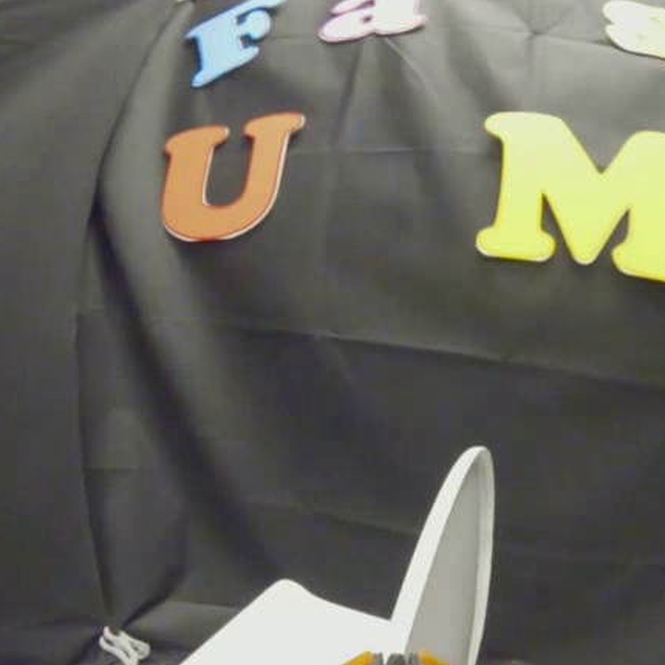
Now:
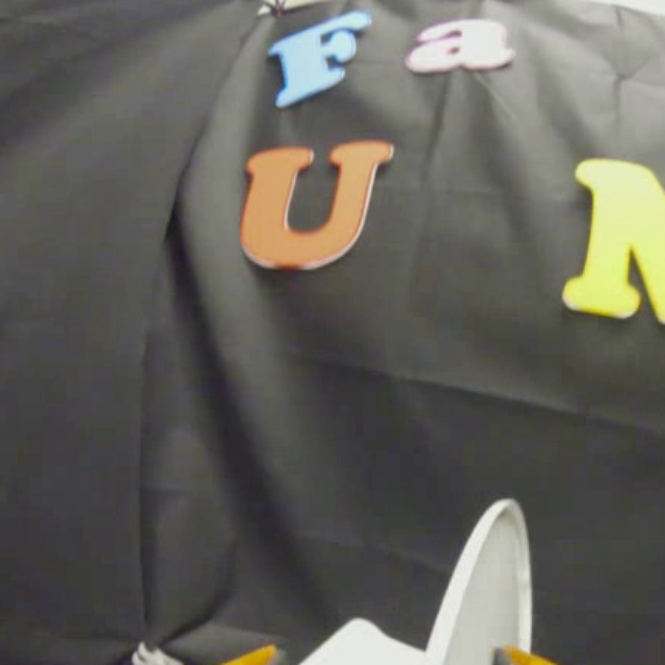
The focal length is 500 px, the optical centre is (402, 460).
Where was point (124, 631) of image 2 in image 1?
[87, 616]
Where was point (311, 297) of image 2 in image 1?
[232, 267]
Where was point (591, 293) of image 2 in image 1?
[504, 239]
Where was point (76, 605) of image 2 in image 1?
[39, 593]
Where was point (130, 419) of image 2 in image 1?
[69, 403]
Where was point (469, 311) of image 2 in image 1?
[384, 268]
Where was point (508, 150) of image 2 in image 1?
[417, 109]
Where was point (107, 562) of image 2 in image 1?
[62, 546]
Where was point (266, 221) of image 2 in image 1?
[185, 198]
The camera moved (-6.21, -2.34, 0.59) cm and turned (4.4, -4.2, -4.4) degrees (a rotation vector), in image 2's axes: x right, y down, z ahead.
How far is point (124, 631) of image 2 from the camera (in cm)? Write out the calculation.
Match in image 1: (87, 616)
Lens distortion: too large to triangulate
Estimated depth: about 112.4 cm
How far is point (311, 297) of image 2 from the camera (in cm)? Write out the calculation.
Match in image 1: (232, 267)
Lens distortion: too large to triangulate
Estimated depth: about 96.2 cm
